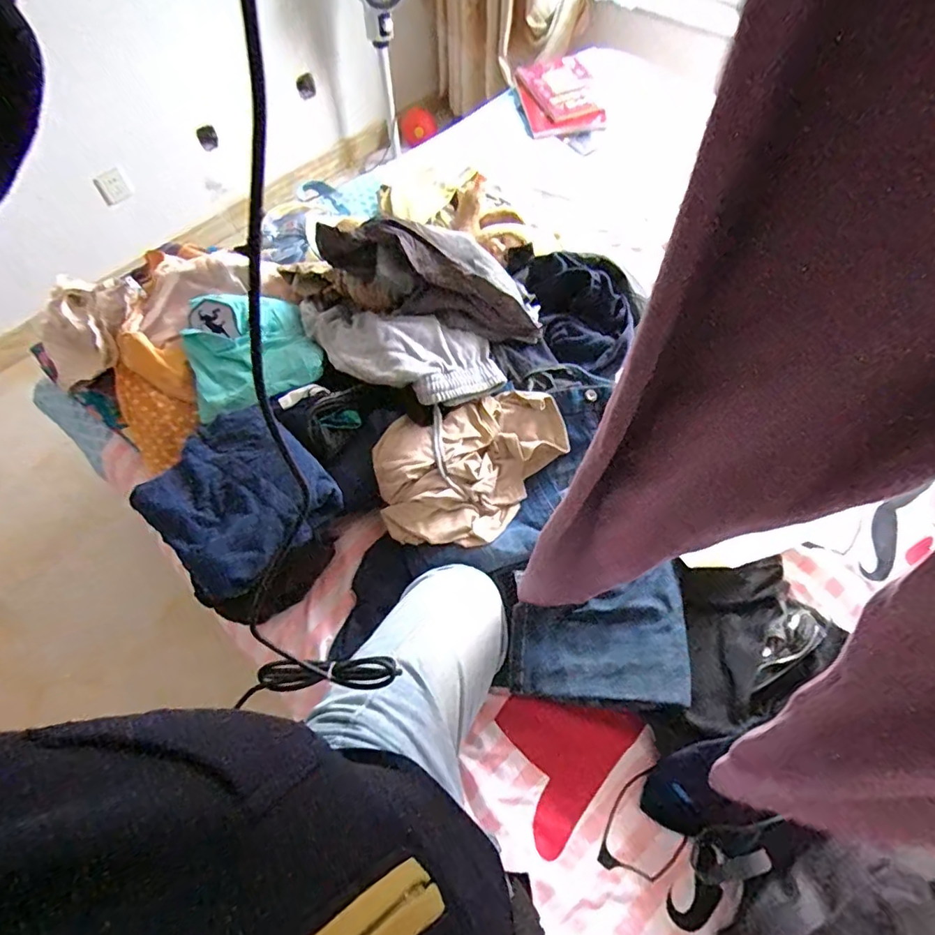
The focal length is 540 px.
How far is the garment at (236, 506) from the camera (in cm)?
74.1
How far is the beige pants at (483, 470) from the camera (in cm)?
83.8
